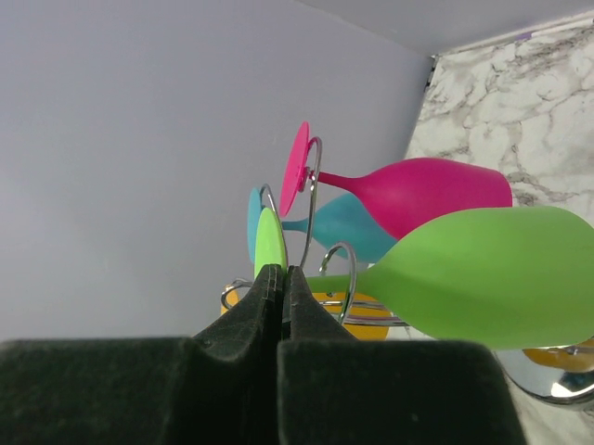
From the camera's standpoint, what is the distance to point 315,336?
0.07m

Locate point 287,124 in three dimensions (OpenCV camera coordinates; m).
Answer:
(-0.024, -0.194, 0.701)

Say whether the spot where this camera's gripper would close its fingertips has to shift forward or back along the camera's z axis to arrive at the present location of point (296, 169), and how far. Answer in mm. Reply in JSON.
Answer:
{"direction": "forward", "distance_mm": 126}

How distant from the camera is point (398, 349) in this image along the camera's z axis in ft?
0.10

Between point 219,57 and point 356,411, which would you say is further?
point 219,57

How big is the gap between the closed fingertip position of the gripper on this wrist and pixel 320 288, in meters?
0.02

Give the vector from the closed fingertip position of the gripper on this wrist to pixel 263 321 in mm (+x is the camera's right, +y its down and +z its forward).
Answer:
(-3, 3, -62)

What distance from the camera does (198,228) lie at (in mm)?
705

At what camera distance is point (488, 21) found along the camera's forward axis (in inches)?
21.33

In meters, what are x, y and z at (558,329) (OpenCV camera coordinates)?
(0.116, 0.047, 0.161)

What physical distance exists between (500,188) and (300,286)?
0.24 meters

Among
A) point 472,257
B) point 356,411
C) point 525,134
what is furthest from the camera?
point 525,134

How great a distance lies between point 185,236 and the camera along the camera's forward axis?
0.70 meters

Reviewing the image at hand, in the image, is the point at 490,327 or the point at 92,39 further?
the point at 92,39

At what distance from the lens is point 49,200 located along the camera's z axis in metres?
0.62

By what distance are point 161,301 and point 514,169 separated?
2.142 feet

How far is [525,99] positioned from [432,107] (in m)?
0.20

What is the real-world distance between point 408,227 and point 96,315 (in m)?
0.65

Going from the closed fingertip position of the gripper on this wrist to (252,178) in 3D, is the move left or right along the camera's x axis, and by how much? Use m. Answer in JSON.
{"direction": "left", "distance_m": 0.085}

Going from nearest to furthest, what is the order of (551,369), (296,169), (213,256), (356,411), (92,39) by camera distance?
1. (356,411)
2. (296,169)
3. (551,369)
4. (92,39)
5. (213,256)

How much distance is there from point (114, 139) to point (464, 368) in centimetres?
70.0

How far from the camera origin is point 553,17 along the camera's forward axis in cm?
47.4

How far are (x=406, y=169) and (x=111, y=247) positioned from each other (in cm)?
58.3

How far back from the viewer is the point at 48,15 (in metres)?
0.55

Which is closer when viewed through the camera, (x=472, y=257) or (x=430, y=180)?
(x=472, y=257)

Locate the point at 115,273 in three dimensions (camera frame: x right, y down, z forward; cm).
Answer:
(-34.7, 9.0, 68.1)

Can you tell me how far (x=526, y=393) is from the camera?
1.307 feet
